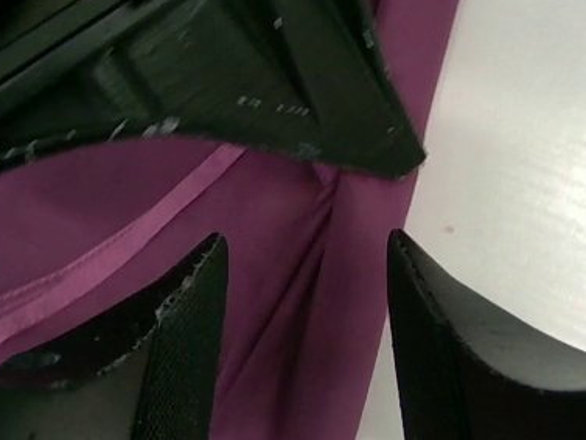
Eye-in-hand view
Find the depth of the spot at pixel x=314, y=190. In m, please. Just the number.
0.199

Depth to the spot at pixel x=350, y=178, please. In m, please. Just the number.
0.191

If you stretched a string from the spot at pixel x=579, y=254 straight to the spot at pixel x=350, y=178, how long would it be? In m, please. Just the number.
0.070

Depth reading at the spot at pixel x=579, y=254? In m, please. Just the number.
0.172

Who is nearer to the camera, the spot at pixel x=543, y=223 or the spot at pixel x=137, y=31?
spot at pixel x=137, y=31

